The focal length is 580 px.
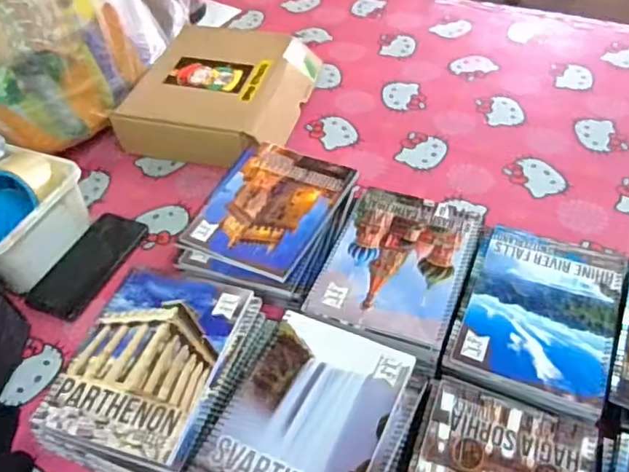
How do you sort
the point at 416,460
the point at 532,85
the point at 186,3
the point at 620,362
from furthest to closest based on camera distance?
the point at 186,3 → the point at 532,85 → the point at 620,362 → the point at 416,460

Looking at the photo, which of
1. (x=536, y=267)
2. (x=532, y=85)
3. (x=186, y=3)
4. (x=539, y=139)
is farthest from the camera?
(x=186, y=3)

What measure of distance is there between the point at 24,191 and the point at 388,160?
0.488m

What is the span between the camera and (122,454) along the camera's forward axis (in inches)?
21.24

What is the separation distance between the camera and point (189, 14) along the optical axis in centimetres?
112.6

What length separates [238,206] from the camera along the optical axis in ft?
2.410

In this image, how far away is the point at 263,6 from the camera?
121.1 cm

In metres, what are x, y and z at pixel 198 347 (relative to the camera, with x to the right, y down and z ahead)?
(-0.120, 0.115, 0.605)

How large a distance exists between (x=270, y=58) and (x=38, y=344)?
53.9 centimetres

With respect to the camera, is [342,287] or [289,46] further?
[289,46]

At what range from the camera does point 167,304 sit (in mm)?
643

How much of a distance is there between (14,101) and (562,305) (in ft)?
2.430

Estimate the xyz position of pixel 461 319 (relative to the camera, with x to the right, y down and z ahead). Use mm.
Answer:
(155, 88, 606)

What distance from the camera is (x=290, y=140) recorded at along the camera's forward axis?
2.924ft

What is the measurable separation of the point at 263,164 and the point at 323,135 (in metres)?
0.163

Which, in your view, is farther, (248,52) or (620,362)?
(248,52)

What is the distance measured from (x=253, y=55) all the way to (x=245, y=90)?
0.086 metres

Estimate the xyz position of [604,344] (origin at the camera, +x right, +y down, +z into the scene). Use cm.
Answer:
(29.2, 10.9, 57.0)

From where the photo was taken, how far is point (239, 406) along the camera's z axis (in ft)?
1.843

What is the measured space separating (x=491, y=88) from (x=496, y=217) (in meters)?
0.299

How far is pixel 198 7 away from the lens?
3.770 ft

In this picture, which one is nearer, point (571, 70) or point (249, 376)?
point (249, 376)

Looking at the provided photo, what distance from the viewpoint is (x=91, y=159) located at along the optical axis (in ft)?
2.986
